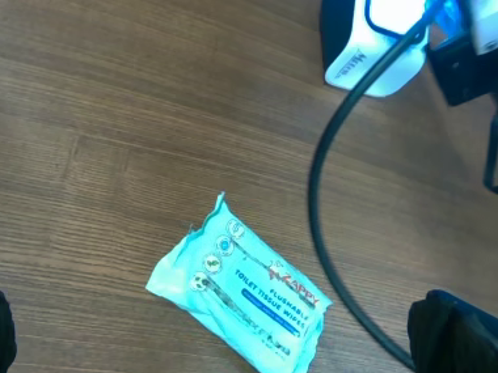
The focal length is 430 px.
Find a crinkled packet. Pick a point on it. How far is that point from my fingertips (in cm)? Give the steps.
Where the fingertips would meet: pixel (215, 313), depth: about 9.5 cm
Crinkled packet: pixel (224, 278), depth: about 28.0 cm
Forward = object depth - fingertip depth = 28.0 - 9.5 = 18.5 cm
Right of the fingertips: about 0.4 cm
Down from the fingertips: about 4.2 cm
Total distance = sqrt(forward^2 + right^2 + down^2) = sqrt(18.5^2 + 0.4^2 + 4.2^2) = 19.0 cm
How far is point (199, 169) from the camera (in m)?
0.33
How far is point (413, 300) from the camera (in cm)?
37.1
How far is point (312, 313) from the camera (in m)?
0.29
